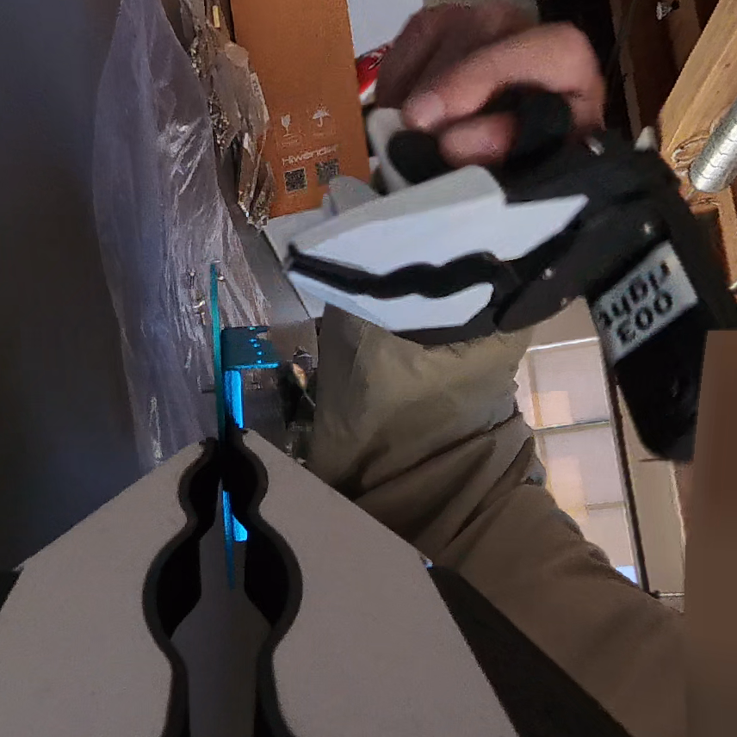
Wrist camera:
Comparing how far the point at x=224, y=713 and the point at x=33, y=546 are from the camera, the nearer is the point at x=33, y=546.
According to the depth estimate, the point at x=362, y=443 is 424 millimetres from the camera.
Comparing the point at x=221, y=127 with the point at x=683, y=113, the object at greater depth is the point at x=683, y=113.
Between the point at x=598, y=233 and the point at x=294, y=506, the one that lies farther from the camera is the point at x=598, y=233.
